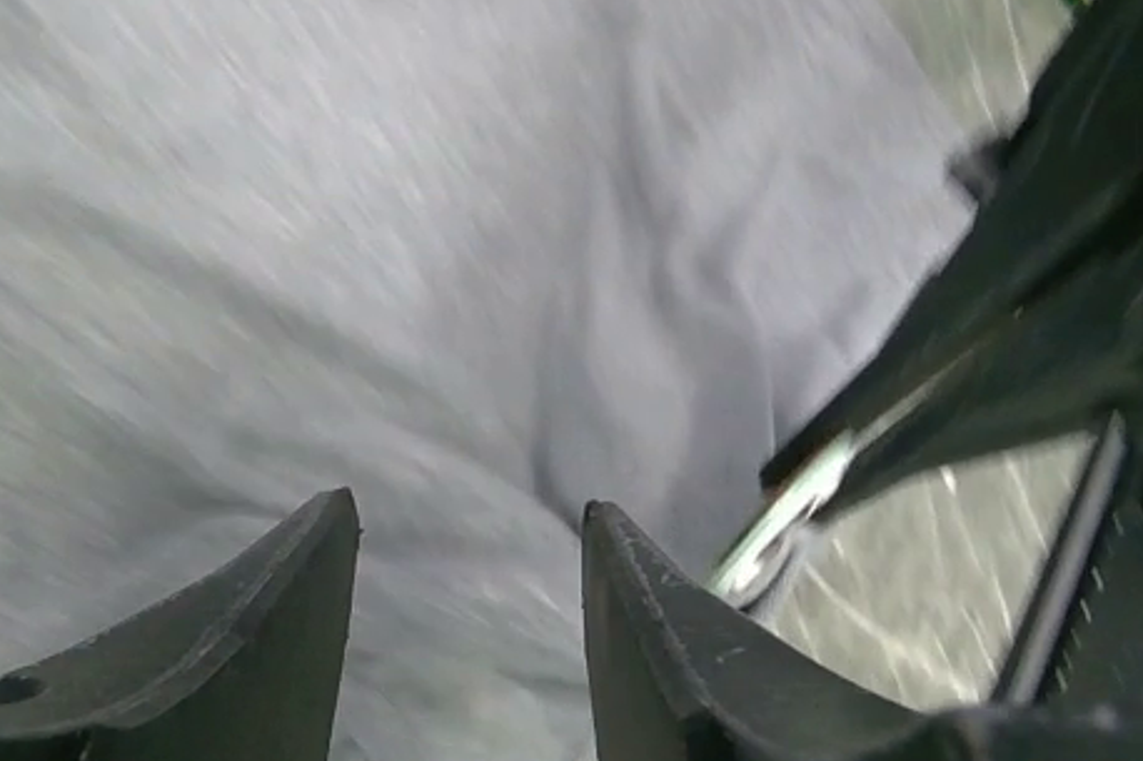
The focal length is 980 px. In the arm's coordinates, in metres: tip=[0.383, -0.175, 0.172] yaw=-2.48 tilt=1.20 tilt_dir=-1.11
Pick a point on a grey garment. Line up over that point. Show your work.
Grey garment: pixel (455, 160)
Going straight down, the gripper lands at: (242, 592)
Gap right in the picture ≈ 0.061 m
Gap up in the picture ≈ 0.152 m
Picture right, in the arm's axes = (cos(yaw), sin(yaw)) = (cos(-2.48), sin(-2.48)) = (-0.789, -0.614)
Picture up, in the arm's axes = (-sin(yaw), cos(yaw)) = (0.614, -0.789)
Move = gap right * picture right + gap up * picture up = 0.061 * (-0.789, -0.614) + 0.152 * (0.614, -0.789) = (0.045, -0.157) m
Target = tip + move = (0.383, -0.175) + (0.045, -0.157) = (0.428, -0.332) m
Distance to move = sqrt(0.045^2 + (-0.157)^2) = 0.163 m
Lined up to begin with (within 0.02 m)? 0.163 >= 0.02, so no
